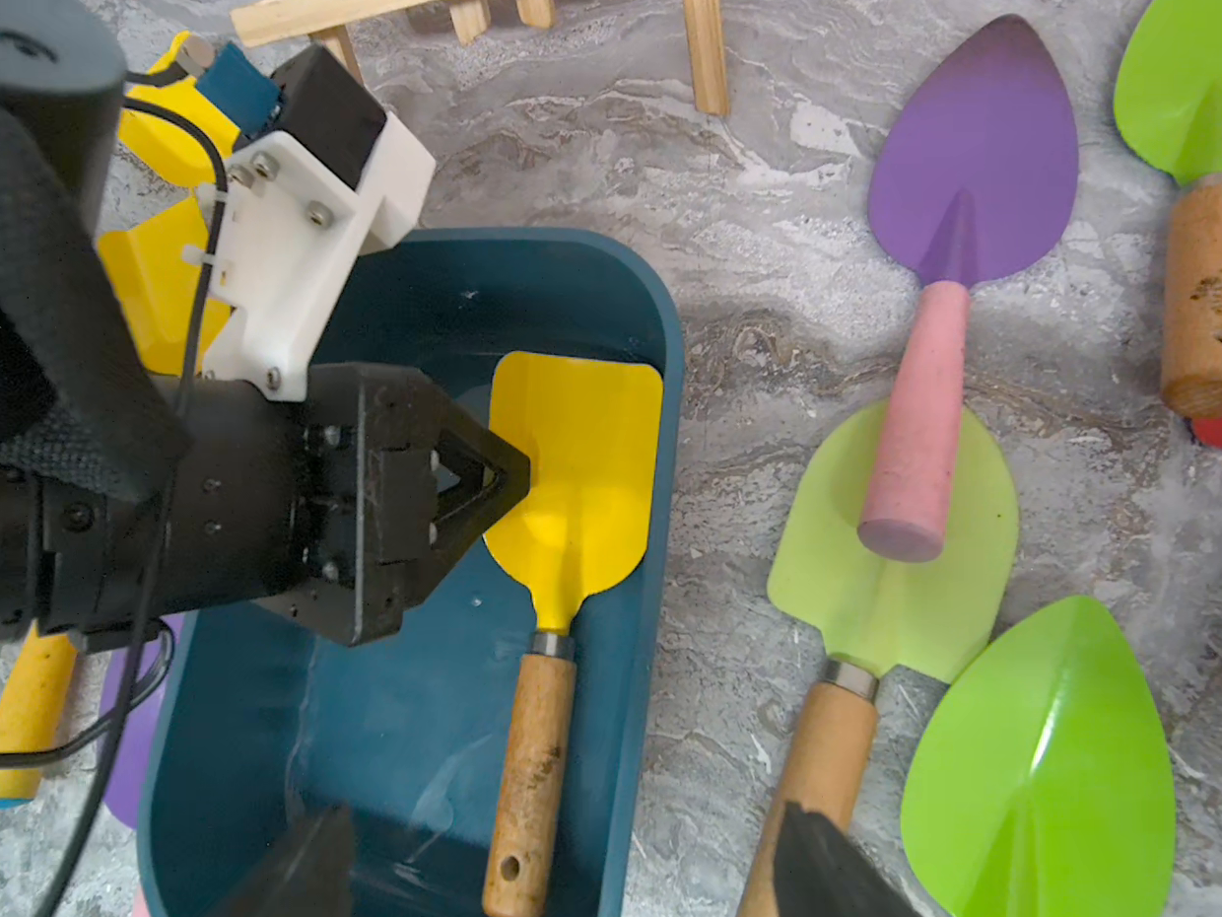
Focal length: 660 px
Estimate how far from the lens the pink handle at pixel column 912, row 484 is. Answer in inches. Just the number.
8.4
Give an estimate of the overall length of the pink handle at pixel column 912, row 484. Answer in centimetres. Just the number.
10.5
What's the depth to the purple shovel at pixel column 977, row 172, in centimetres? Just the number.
26.8
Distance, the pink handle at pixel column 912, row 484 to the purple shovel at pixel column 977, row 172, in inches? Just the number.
5.5
